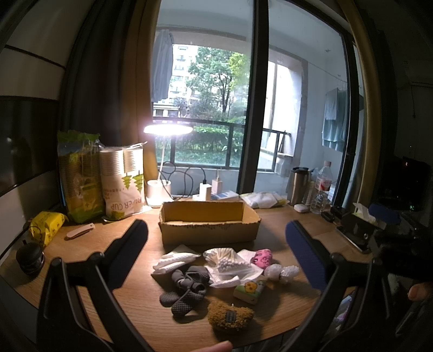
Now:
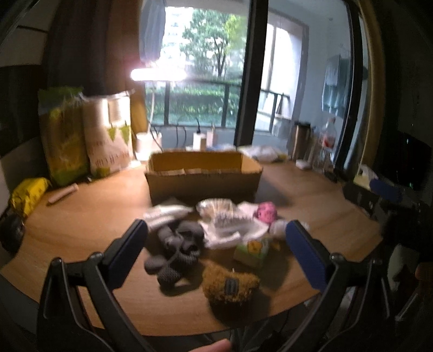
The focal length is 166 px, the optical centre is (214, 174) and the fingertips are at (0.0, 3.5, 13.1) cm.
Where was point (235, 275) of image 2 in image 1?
[234, 308]
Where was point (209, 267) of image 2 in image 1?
[213, 302]
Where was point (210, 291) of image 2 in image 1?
[213, 319]
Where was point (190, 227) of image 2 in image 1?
[198, 270]
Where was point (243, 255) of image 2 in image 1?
[240, 293]
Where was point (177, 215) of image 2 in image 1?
[187, 260]
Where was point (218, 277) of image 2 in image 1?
[220, 310]
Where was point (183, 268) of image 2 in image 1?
[193, 302]
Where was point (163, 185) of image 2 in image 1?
[174, 233]
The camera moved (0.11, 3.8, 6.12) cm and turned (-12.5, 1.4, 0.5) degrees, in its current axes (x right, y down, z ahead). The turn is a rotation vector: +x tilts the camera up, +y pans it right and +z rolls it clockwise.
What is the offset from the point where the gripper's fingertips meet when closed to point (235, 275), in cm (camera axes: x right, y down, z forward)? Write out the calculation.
Same point in image 1: (234, 308)
Lens distortion: too large to triangulate
Depth ≈ 18.5 cm
Right of the camera ≈ 2.7 cm
Down from the camera ≈ 13.0 cm
From the fingertips = (right, down, depth) - fingertips = (2.7, 13.0, 18.5) - (0.0, 3.5, 13.1) = (2.7, 9.5, 5.4) cm
Between the fingers? no
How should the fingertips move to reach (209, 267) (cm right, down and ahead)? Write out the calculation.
Same point in image 1: (213, 302)
Lens distortion: too large to triangulate
Depth ≈ 21.0 cm
Right of the camera ≈ -0.8 cm
Down from the camera ≈ 13.3 cm
From the fingertips = (right, down, depth) - fingertips = (-0.8, 13.3, 21.0) - (0.0, 3.5, 13.1) = (-0.8, 9.8, 7.9) cm
Between the fingers? no
